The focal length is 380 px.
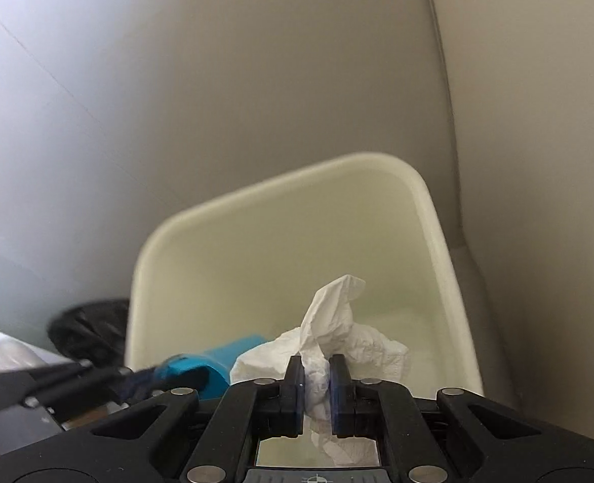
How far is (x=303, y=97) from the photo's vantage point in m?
0.36

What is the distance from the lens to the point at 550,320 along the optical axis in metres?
0.27

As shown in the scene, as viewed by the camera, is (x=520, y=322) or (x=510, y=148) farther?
(x=520, y=322)

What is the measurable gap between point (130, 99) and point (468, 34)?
30.4 cm

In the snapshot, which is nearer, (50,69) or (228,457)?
(228,457)

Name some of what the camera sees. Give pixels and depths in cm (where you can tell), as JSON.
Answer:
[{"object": "bin", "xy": [438, 249], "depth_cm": 19.0}, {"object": "cup", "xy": [215, 365]}, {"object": "crumpled white tissue", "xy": [342, 330], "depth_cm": 12.8}]

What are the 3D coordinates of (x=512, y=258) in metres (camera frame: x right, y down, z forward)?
(0.217, 0.013, 0.341)

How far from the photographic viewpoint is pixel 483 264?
477 mm

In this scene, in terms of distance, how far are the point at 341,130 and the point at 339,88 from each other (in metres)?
0.05

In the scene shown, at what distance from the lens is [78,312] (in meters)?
0.63

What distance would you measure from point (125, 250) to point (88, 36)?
32.1 centimetres

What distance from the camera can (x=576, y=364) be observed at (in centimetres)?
22.8

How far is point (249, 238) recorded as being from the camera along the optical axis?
0.975 feet

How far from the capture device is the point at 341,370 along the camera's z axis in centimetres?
10.7

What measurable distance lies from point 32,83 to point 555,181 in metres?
0.44

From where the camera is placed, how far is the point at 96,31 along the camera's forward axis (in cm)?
26.3

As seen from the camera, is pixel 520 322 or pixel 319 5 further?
pixel 520 322

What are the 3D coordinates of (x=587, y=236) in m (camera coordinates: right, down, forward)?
(0.168, -0.007, 0.175)
